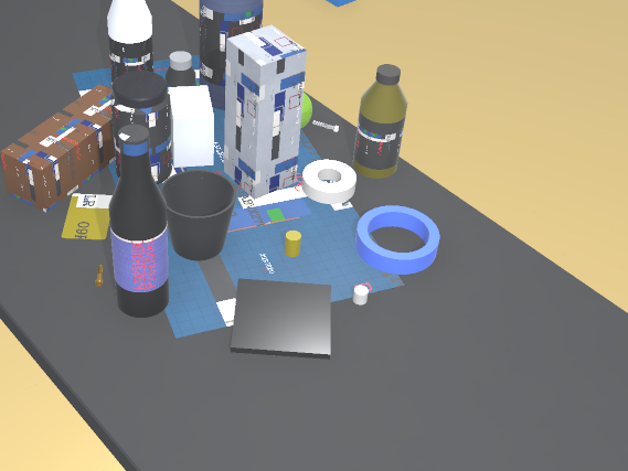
* **depth to the bottle at <129, 23>:** 127.3 cm.
* **3D distance between point <137, 72> and point <170, 214>:** 21.3 cm.
* **depth at point <170, 214>:** 109.7 cm.
* **point <295, 324> range from camera:** 107.0 cm.
* **the box at <61, 151> distance from viewpoint:** 117.7 cm.
* **nearer to lens (point <119, 264> / point <137, 72>):** Point <119, 264>.
* **point <286, 312> depth from viewpoint:** 108.3 cm.
